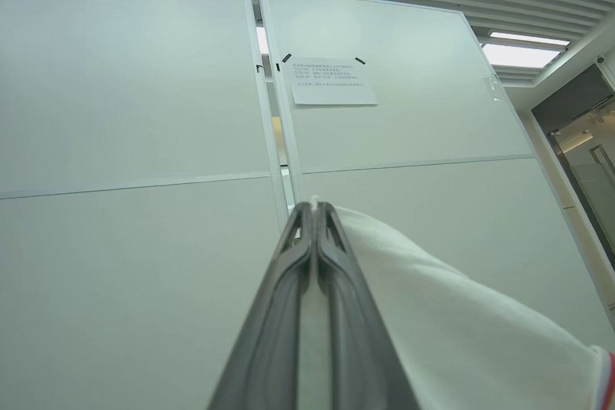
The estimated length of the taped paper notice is 24.9 cm.
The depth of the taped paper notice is 79.0 cm.
